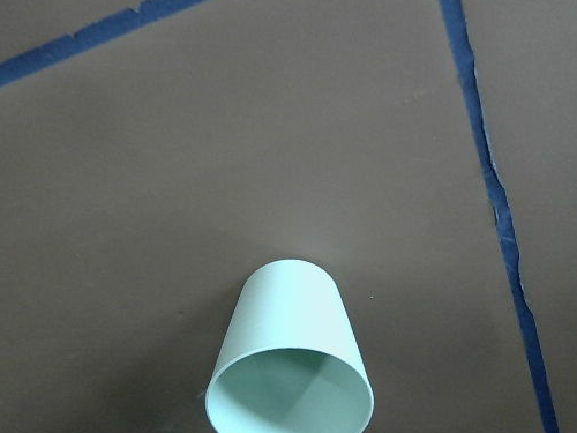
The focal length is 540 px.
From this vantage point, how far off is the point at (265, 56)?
0.25 metres
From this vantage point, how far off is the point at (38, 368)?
0.35 metres
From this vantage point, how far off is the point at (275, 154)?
0.28 metres
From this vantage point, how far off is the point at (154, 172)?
0.28 metres
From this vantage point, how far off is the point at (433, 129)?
0.27 metres
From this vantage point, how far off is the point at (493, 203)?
0.29 metres
